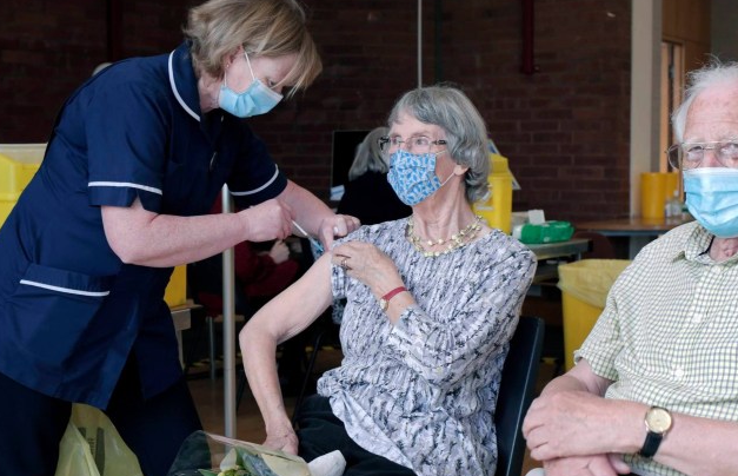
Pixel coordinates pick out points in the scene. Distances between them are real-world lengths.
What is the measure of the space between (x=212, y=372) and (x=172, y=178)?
3.38m

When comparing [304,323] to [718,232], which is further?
[304,323]

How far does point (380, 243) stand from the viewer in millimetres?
2043

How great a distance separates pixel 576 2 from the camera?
22.2 feet

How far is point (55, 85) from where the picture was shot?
6.08m

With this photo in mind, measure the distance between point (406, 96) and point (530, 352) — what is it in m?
0.55

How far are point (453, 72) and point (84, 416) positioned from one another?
5.33 meters

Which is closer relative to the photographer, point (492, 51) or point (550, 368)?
point (550, 368)

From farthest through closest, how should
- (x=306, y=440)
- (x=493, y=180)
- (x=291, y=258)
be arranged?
(x=291, y=258)
(x=493, y=180)
(x=306, y=440)

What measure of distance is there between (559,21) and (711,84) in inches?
210

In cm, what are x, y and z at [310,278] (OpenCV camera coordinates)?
(-11, 8, 204)

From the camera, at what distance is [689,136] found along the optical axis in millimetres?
1642

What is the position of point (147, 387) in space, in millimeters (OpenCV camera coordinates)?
(-415, 280, 2018)

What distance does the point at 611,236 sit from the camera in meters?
5.81

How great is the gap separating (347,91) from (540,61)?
1.25 meters

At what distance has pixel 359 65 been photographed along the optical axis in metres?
6.89

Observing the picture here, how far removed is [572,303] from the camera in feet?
8.63

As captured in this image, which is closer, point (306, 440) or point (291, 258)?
point (306, 440)

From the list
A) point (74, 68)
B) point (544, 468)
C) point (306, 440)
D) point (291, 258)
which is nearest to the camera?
point (544, 468)

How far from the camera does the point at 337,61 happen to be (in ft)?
22.5

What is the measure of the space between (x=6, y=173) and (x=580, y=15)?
16.0 feet

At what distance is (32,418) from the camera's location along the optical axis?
193cm

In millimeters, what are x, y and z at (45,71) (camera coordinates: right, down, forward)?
(-1801, -927, 6023)
